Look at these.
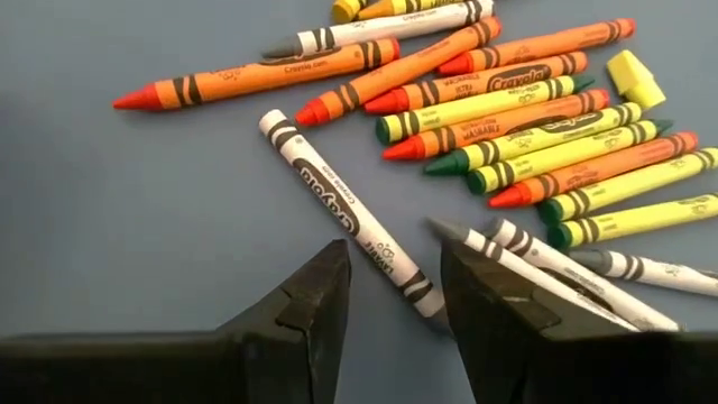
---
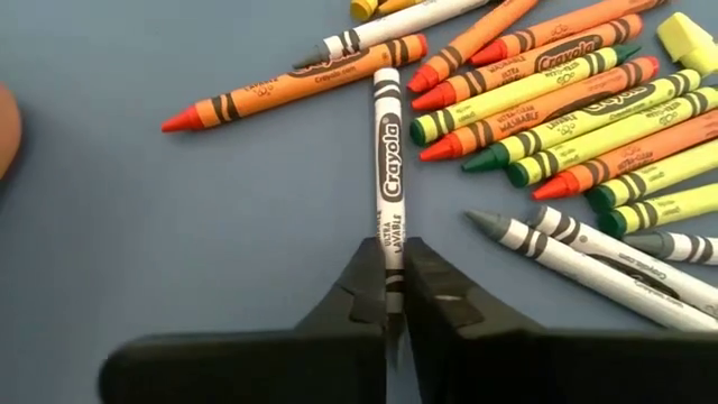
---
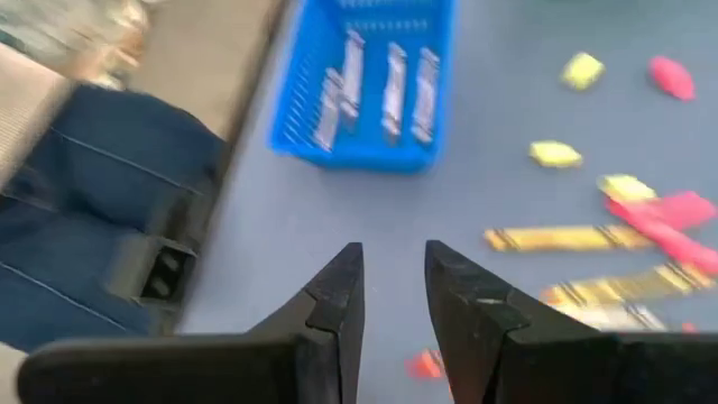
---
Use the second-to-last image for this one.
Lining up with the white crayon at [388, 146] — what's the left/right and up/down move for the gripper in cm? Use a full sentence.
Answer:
Aligning the claw with the white crayon at [388, 146] in the end effector's frame takes 0.2 cm to the left and 3.1 cm up.
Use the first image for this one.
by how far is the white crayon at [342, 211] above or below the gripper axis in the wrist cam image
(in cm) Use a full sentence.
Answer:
On the wrist cam picture, the white crayon at [342, 211] is away from where the fingers aim, vertically, by 1.4 cm up.
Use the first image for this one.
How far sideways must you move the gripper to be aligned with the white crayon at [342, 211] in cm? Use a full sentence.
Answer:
Laterally, the white crayon at [342, 211] lies away from the gripper tips by 1.6 cm to the left.
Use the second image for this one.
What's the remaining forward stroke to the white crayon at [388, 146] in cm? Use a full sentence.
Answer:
The fingertips would draw even with the white crayon at [388, 146] after a forward move of 1.7 cm.
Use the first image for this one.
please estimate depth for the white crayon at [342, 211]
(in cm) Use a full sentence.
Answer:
From the lens, the white crayon at [342, 211] is about 11.0 cm away.
